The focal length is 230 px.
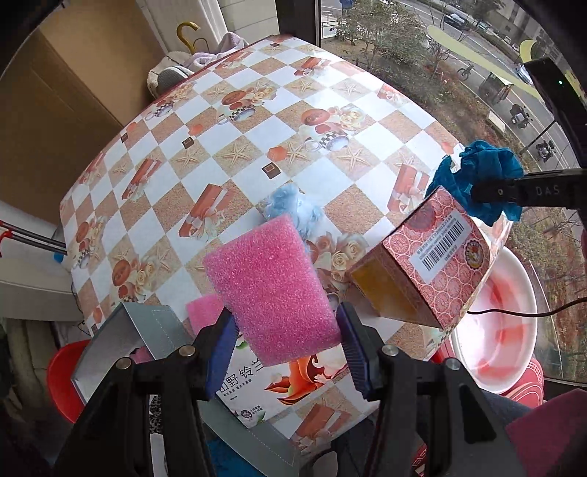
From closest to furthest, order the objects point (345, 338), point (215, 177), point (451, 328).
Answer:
point (345, 338) < point (451, 328) < point (215, 177)

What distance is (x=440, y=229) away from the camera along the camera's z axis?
132 millimetres

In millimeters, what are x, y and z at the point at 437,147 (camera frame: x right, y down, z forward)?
(270, -186, 310)

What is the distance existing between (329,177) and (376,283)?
0.596 feet

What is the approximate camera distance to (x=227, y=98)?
0.371 metres

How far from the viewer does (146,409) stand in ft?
0.170

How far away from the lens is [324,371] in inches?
7.75

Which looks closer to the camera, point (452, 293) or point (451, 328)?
point (452, 293)

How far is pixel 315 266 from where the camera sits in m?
0.287

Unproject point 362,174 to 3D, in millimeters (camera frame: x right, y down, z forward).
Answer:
(111, -113, 310)

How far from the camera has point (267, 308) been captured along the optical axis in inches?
4.02

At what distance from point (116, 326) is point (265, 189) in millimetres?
278

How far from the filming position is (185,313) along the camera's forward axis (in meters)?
0.285

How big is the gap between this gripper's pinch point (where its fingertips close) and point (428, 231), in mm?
108

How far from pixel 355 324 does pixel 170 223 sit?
31.9cm

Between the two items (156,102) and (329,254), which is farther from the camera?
(156,102)

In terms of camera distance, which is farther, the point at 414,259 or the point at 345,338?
the point at 414,259

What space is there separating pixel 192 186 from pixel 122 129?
32.4 cm

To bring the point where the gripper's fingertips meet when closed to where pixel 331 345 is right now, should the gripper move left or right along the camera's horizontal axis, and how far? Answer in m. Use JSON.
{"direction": "right", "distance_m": 0.022}

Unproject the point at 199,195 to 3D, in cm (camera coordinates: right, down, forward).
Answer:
(-13.6, -8.5, 32.3)

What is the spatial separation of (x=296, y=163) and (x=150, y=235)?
0.258 m

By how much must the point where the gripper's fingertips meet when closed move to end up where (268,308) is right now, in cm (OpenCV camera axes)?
(-0.9, -0.8, -2.8)

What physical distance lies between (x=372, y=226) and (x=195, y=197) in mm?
265

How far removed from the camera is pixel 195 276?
0.296m

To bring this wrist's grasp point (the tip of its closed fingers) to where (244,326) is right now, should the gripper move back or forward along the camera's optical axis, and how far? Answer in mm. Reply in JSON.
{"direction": "back", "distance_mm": 26}

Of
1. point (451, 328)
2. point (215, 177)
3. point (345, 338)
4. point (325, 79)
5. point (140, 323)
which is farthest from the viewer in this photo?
point (325, 79)

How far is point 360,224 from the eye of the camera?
294 mm
